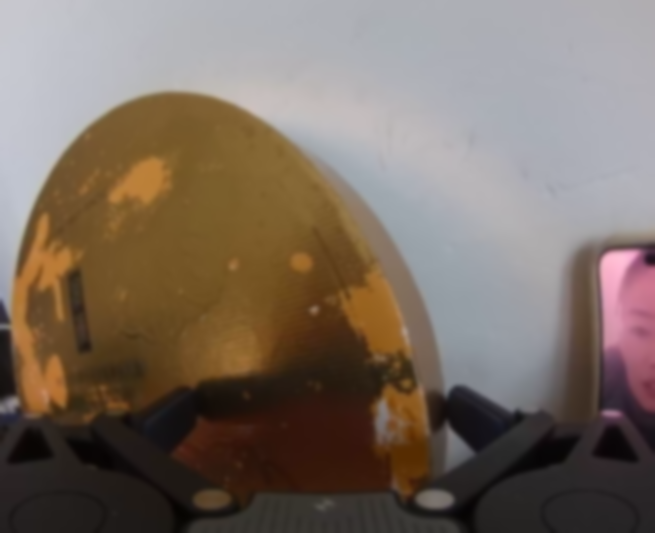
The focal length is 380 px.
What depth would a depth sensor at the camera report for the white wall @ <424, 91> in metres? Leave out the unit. 0.175
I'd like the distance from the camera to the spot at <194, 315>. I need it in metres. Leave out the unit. 0.130
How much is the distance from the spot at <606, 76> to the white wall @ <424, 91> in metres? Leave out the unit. 0.100
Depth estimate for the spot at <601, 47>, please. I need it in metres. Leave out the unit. 0.131
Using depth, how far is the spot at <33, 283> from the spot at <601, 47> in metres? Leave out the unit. 0.350
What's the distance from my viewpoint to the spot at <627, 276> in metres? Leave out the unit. 0.136
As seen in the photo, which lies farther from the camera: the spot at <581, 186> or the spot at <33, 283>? spot at <33, 283>
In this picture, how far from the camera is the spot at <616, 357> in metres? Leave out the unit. 0.146
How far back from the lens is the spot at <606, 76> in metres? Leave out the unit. 0.135
